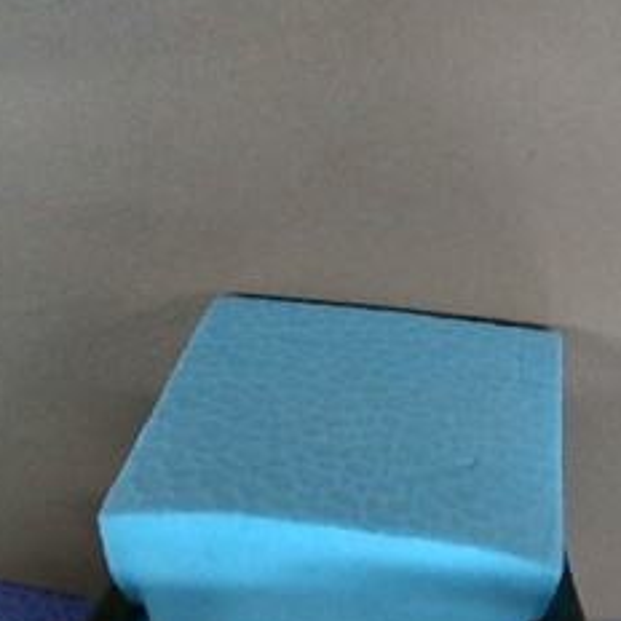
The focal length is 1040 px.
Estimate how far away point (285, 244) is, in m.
0.175
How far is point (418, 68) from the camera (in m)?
0.164
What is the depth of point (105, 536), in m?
0.124
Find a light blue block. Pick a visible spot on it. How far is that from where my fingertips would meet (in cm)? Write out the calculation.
Where the fingertips would meet: pixel (348, 568), depth ~ 16.4 cm
Light blue block: pixel (335, 509), depth ~ 12.3 cm
Forward = object depth - fingertip depth = 12.3 - 16.4 = -4.1 cm
Right of the fingertips ~ 0.1 cm
Down from the fingertips ~ -2.2 cm
Total distance = sqrt(forward**2 + right**2 + down**2) = sqrt((-4.1)**2 + 0.1**2 + (-2.2)**2) = 4.7 cm
